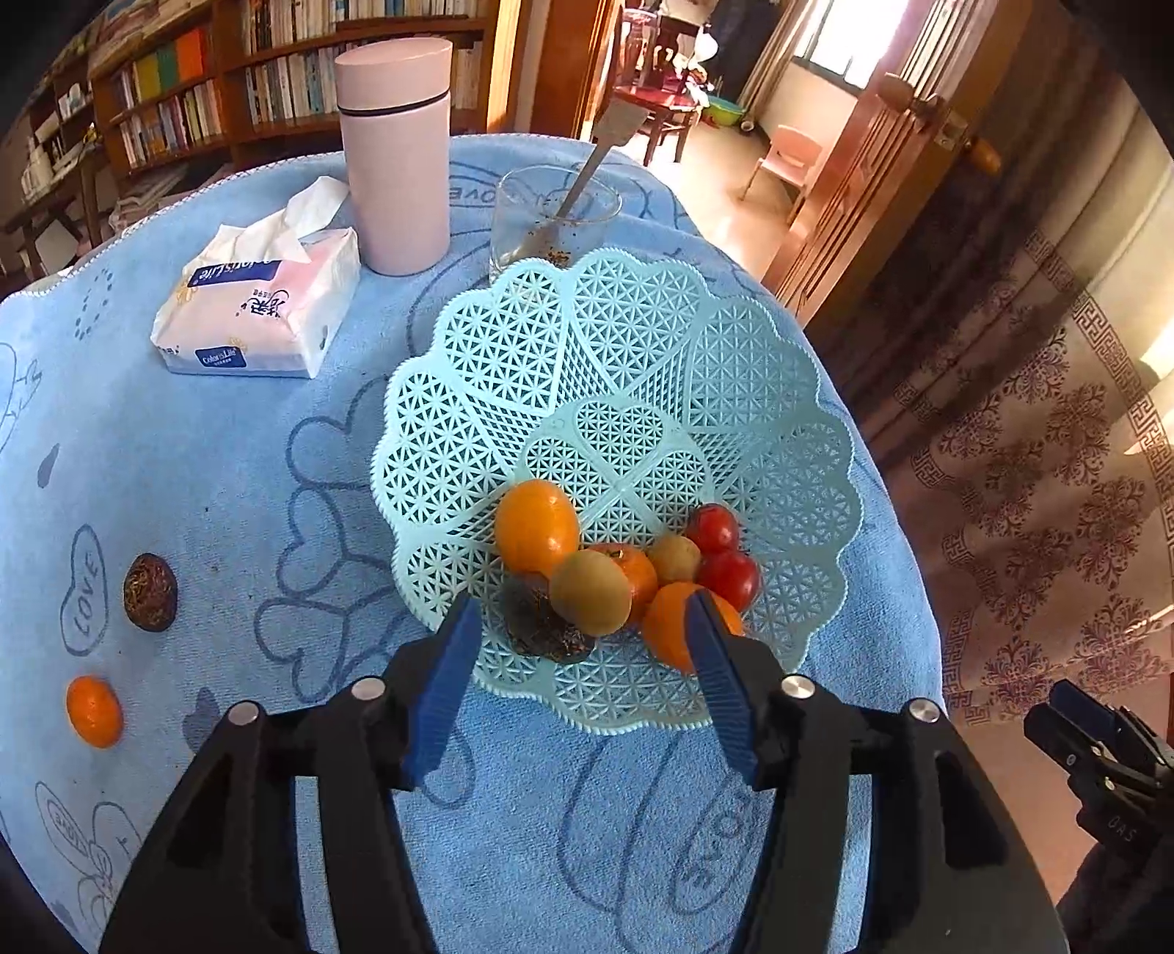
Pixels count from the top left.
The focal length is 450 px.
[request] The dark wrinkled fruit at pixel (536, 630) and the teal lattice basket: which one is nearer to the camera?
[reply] dark wrinkled fruit
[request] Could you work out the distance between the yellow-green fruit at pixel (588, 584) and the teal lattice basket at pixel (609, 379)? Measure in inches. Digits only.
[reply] 5.1
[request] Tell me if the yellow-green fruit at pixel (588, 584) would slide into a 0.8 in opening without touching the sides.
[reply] No
